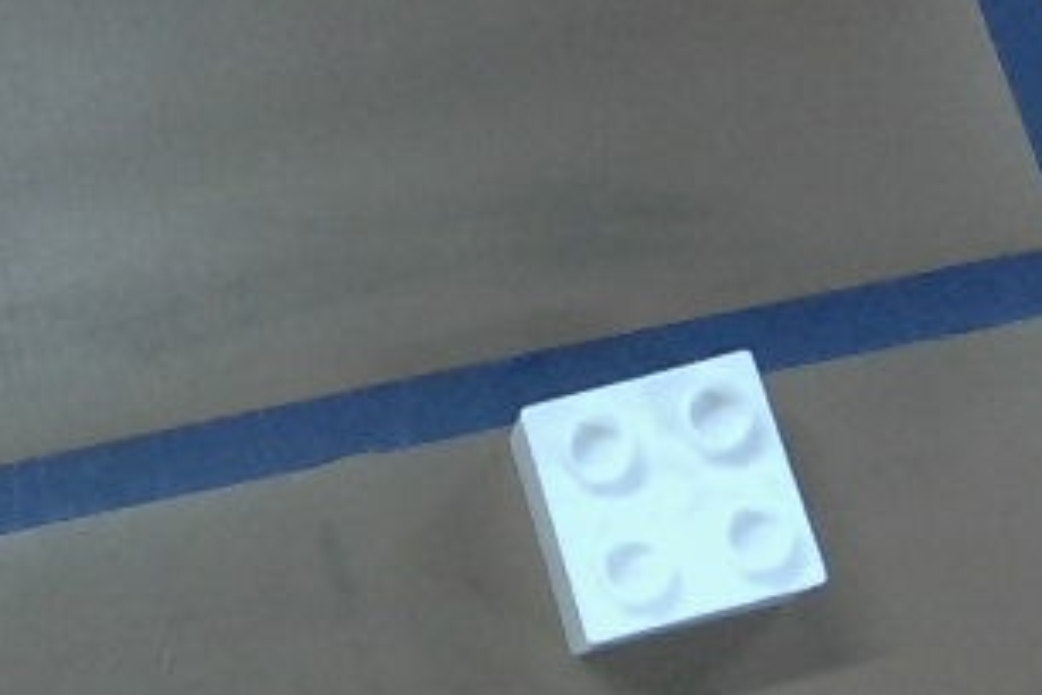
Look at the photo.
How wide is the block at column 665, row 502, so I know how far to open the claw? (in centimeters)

The true width of the block at column 665, row 502 is 3.3 centimeters.

